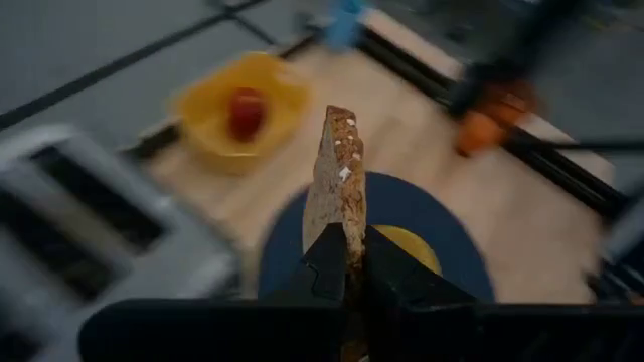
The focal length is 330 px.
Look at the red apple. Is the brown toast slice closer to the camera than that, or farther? closer
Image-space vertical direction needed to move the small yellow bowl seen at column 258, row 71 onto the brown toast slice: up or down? down
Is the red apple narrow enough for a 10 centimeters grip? yes
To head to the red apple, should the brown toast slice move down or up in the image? up
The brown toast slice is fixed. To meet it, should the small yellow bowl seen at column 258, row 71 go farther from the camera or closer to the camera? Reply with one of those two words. closer
